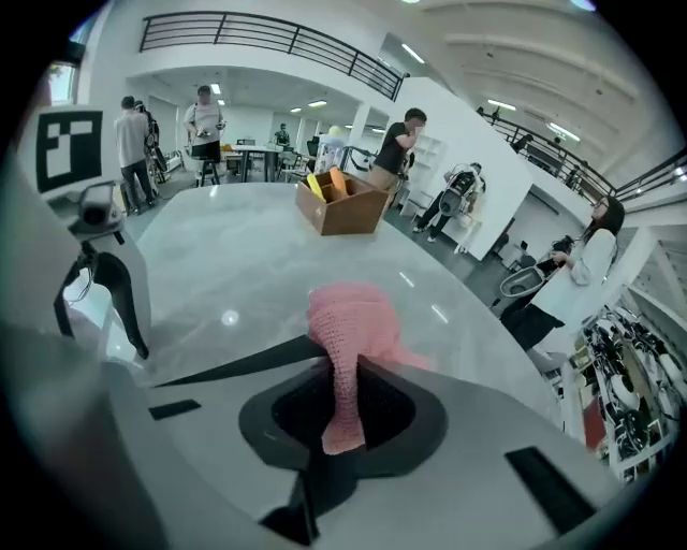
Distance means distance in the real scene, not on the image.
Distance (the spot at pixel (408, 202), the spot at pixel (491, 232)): 193.4 centimetres.
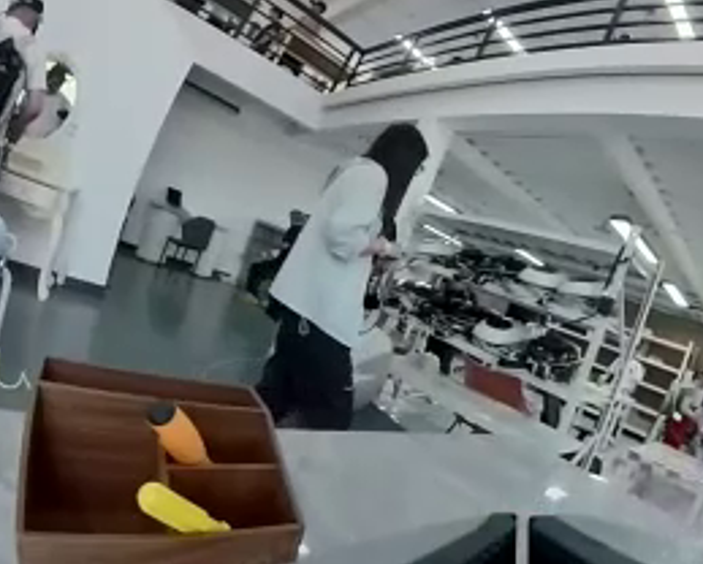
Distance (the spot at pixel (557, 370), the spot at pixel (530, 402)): 81.3 centimetres.
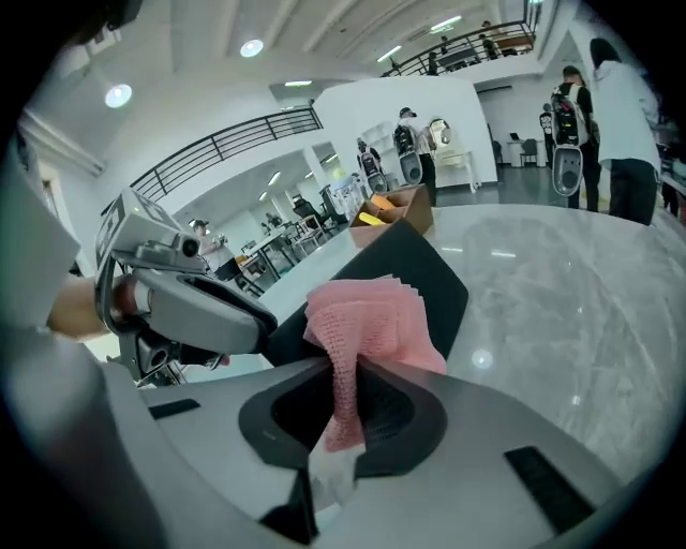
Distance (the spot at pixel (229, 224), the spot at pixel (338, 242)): 472.1 centimetres.
